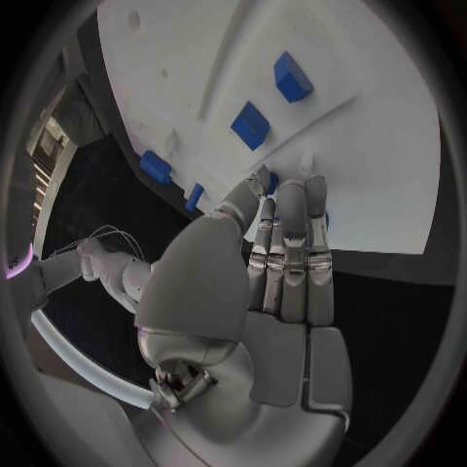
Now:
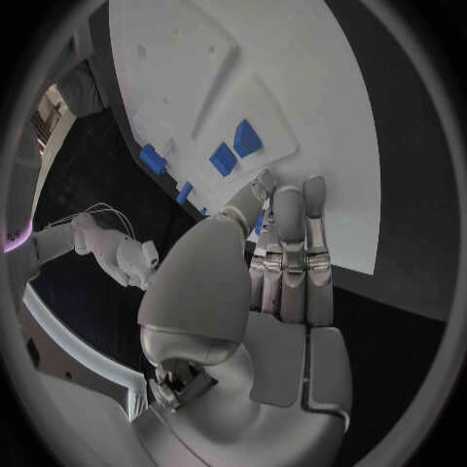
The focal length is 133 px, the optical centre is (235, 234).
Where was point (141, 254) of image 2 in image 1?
[150, 275]
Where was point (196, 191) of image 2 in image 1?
[207, 193]
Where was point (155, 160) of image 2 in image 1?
[157, 166]
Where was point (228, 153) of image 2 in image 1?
[256, 115]
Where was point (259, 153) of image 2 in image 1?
[306, 102]
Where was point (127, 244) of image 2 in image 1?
[135, 267]
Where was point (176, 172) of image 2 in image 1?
[182, 177]
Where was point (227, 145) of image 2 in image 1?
[253, 104]
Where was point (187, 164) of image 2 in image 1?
[195, 160]
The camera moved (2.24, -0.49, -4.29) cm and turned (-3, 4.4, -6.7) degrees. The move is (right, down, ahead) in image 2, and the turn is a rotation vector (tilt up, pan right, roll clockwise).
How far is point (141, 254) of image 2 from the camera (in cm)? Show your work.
Match in image 1: (150, 275)
Lens distortion: too large to triangulate
Estimated depth ≈ 28.8 cm
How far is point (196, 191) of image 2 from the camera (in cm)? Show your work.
Match in image 1: (207, 193)
Lens distortion: too large to triangulate
Estimated depth ≈ 25.9 cm
